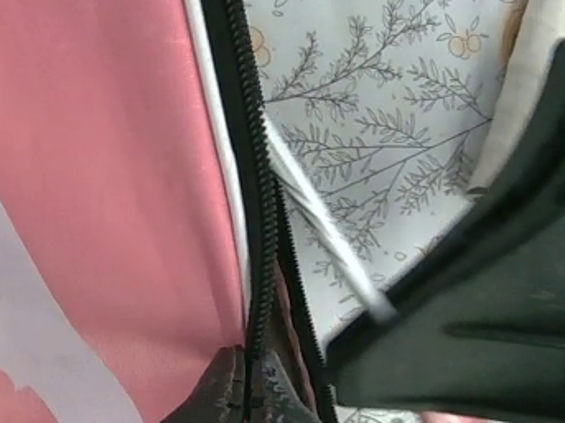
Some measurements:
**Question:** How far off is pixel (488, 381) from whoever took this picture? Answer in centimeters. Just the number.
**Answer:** 17.5

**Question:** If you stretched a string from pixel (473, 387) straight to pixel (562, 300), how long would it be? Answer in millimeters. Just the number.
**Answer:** 33

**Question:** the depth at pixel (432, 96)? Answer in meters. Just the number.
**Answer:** 0.306

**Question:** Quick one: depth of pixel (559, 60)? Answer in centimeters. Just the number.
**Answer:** 19.3

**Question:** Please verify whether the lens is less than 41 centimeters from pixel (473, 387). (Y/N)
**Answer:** Y

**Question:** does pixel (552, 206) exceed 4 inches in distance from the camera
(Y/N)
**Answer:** Y

